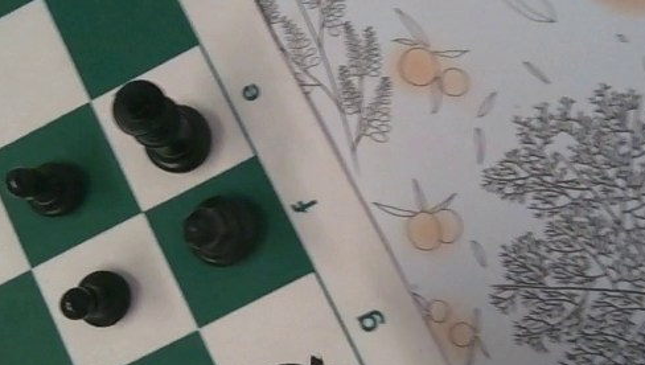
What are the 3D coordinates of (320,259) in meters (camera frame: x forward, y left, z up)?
(0.159, 0.001, -0.022)

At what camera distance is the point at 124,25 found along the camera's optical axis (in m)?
0.17

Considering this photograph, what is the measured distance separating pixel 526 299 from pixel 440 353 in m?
0.03

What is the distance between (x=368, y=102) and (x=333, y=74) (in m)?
0.01

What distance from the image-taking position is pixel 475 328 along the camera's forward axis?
0.517 ft

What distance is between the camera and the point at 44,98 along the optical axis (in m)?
0.17

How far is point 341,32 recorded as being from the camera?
6.65 inches

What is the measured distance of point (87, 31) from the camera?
16.8cm

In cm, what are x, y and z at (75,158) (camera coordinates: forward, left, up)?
(16.3, 7.3, 0.7)

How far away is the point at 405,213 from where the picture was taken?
0.531 feet

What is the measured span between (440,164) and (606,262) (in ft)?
0.17

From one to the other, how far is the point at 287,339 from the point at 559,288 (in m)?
0.08

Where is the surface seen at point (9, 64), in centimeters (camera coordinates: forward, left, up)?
(16.7, 9.5, 3.6)

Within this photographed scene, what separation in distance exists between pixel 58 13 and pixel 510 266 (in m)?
0.15

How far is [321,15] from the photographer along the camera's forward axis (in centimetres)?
17.0

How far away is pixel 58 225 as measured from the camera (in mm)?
161

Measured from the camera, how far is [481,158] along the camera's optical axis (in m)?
0.16

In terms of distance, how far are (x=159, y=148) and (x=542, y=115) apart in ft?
0.35
